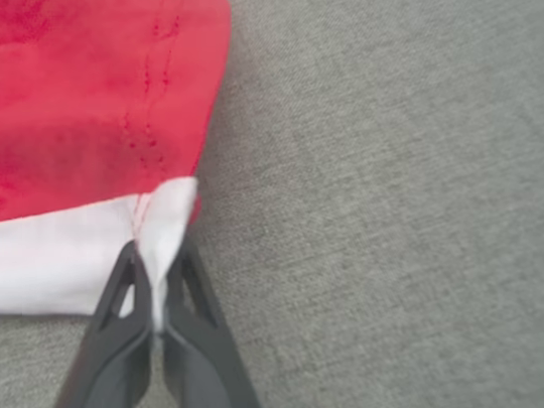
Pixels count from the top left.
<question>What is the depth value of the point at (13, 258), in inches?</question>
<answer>4.3 inches</answer>
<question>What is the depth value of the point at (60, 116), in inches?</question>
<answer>4.3 inches</answer>
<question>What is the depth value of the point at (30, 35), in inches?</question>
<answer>4.9 inches</answer>
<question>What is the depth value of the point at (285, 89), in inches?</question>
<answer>5.5 inches</answer>
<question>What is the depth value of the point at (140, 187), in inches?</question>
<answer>4.3 inches</answer>
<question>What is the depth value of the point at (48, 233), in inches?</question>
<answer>4.4 inches</answer>
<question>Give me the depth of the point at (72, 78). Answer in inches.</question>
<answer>4.6 inches</answer>
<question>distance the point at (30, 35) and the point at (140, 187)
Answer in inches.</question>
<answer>2.3 inches</answer>
